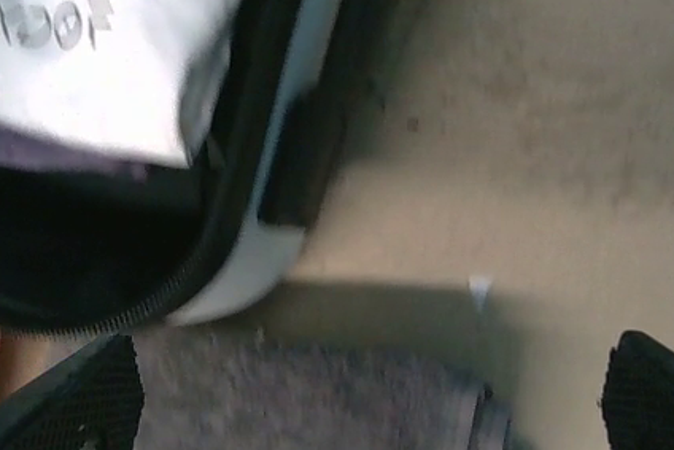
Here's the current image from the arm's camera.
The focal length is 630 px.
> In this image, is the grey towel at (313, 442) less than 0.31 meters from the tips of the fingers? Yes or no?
yes
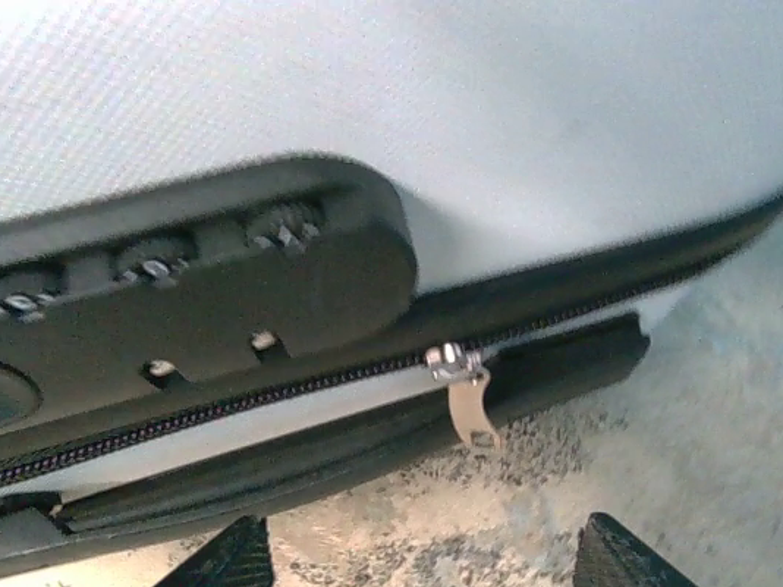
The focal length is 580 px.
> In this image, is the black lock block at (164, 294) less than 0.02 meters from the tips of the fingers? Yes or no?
no
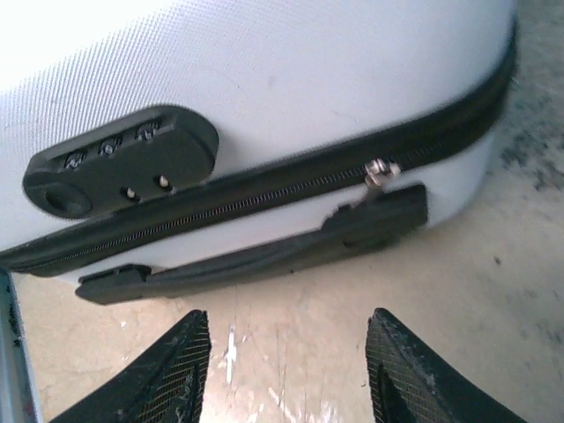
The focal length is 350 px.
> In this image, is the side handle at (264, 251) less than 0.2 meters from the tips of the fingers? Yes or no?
yes
